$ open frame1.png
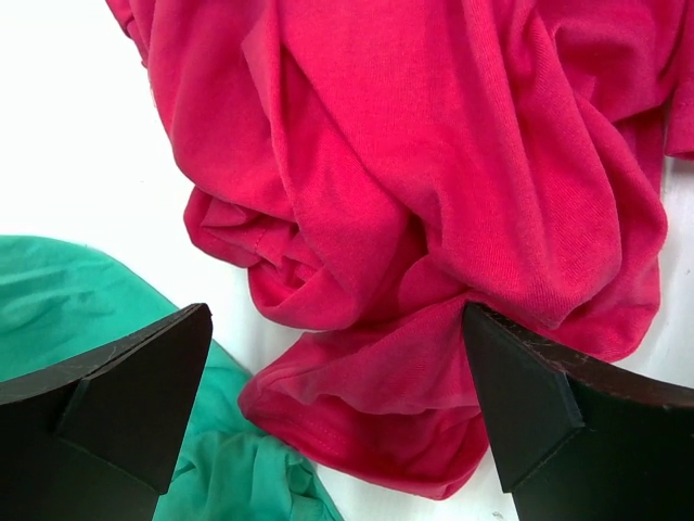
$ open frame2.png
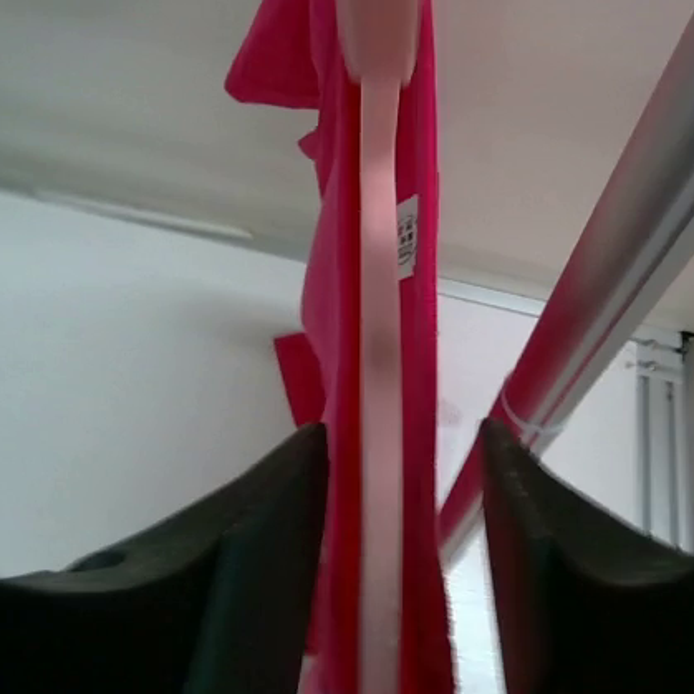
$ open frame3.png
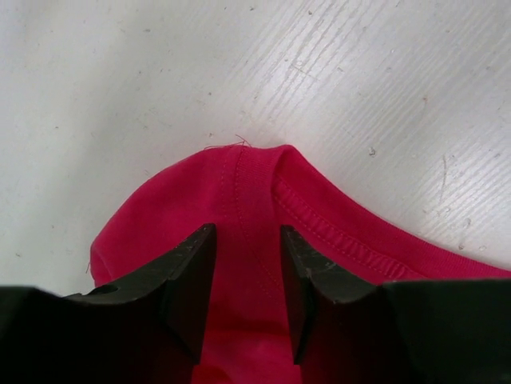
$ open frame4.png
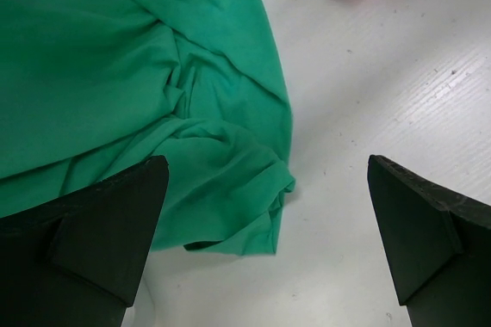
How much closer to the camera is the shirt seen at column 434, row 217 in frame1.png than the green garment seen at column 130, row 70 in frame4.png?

13.8 cm

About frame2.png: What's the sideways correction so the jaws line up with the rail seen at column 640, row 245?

right: 4.2 cm

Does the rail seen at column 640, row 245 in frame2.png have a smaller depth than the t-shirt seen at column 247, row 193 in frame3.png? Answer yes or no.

yes

